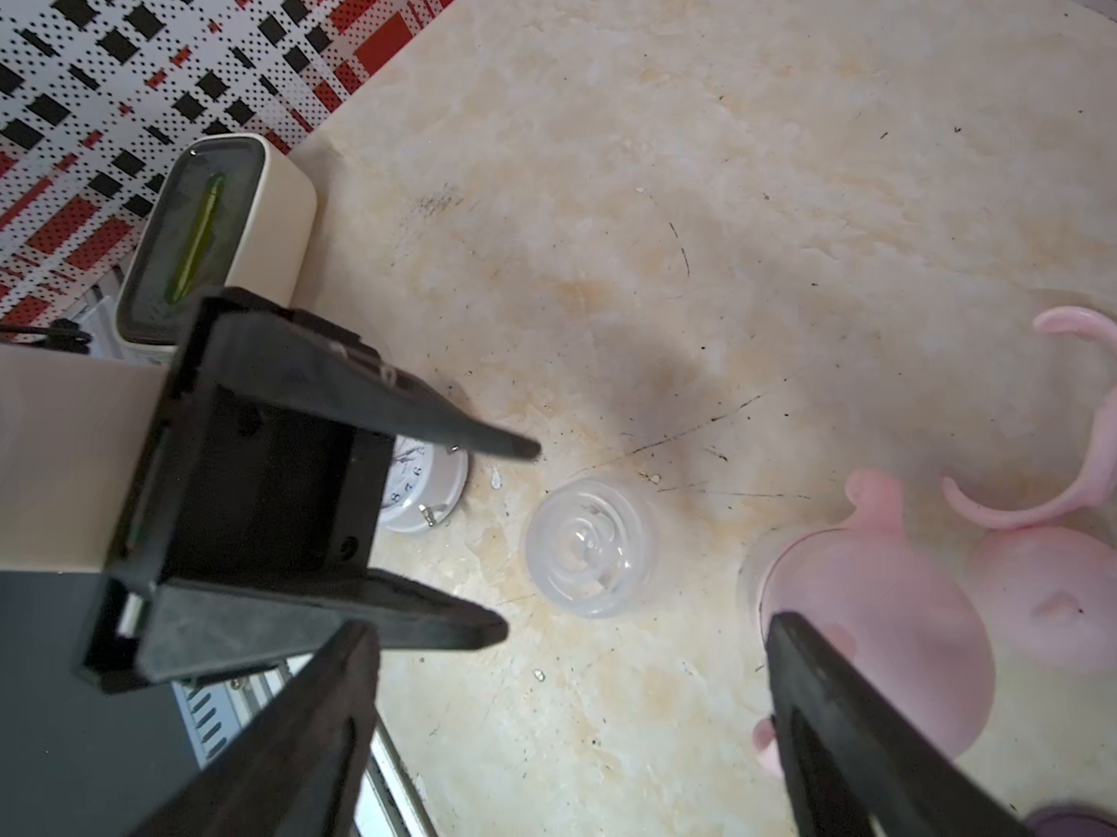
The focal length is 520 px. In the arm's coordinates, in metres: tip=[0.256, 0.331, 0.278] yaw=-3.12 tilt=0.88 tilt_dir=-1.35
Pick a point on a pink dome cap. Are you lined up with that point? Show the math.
Pink dome cap: at (877, 626)
Going straight down, the gripper lands at: (665, 620)
Gap right in the image ≈ 0.075 m
Gap up in the image ≈ 0.004 m
Image right, in the arm's axes = (cos(yaw), sin(yaw)) = (cos(-3.12), sin(-3.12)) = (-1.000, -0.022)
Image up, in the arm's axes = (-sin(yaw), cos(yaw)) = (0.022, -1.000)
Move = gap right · image right + gap up · image up = 0.075 · (-1.000, -0.022) + 0.004 · (0.022, -1.000) = (-0.075, -0.006) m
Goal = tip + move = (0.256, 0.331) + (-0.075, -0.006) = (0.181, 0.325) m
Length of the move = √((-0.075)² + (-0.006)²) = 0.075 m
Lined up (within 0.02 m)? 0.075 ≥ 0.02, so no
